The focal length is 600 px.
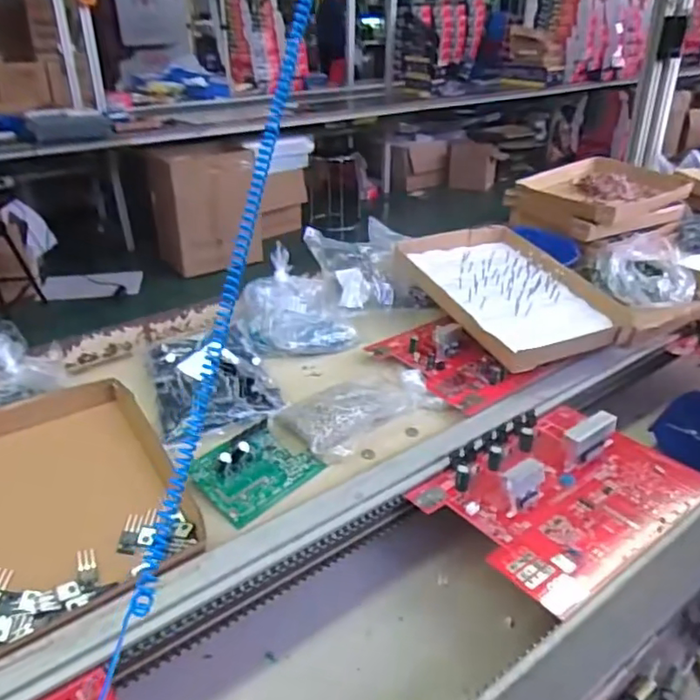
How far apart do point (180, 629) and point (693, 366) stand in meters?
1.009

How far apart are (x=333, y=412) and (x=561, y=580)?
313mm

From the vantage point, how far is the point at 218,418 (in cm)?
75.1

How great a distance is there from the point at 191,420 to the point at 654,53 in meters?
1.907

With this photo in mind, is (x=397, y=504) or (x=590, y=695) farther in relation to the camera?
(x=397, y=504)

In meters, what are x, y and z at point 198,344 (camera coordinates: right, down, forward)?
(-0.211, -0.008, 0.828)

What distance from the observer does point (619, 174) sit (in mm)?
1410

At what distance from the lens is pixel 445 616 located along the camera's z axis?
652 millimetres

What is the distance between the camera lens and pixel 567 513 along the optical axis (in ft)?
2.087

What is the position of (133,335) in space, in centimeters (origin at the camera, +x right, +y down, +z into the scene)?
(-32.8, -2.1, 90.1)

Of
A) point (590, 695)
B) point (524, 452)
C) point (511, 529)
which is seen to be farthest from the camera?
point (524, 452)

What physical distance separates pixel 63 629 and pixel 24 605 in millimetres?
56

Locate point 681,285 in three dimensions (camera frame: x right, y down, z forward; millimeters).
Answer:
(584, -114, 1076)

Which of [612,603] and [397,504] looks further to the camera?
[397,504]

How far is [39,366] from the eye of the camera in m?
0.777

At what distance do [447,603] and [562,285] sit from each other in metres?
0.551

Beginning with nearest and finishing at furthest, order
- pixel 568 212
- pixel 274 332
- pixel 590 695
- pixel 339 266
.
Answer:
pixel 590 695
pixel 274 332
pixel 339 266
pixel 568 212

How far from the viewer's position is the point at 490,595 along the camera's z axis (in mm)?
672

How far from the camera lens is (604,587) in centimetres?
54.0

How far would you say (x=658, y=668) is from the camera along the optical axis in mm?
525

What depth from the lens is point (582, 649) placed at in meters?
0.484

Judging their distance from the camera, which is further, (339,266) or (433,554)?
(339,266)

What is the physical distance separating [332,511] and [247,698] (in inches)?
7.54
